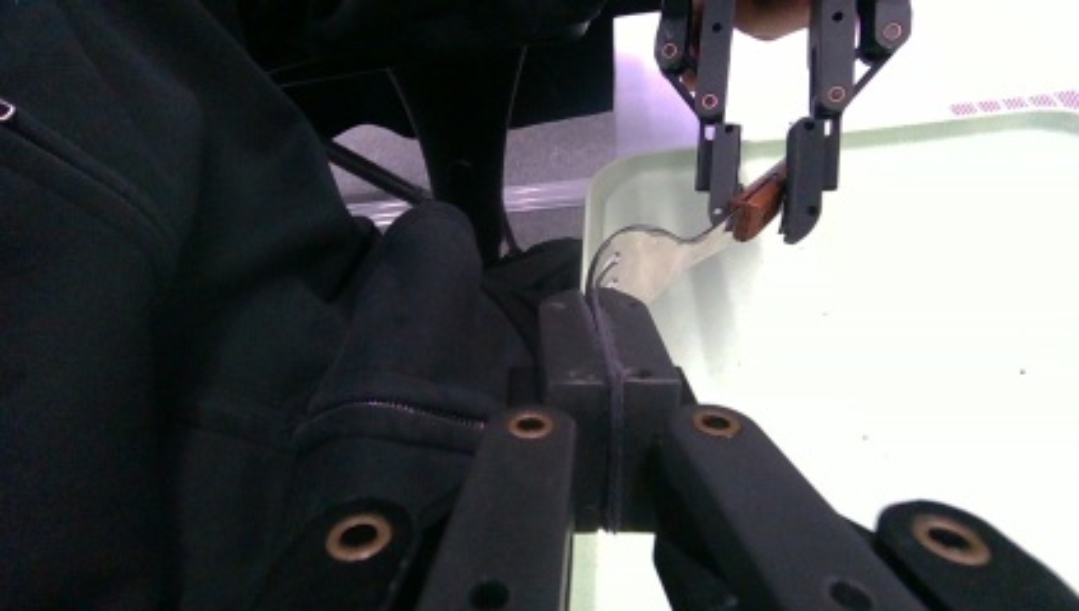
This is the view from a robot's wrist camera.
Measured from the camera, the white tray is 22.8 cm away.
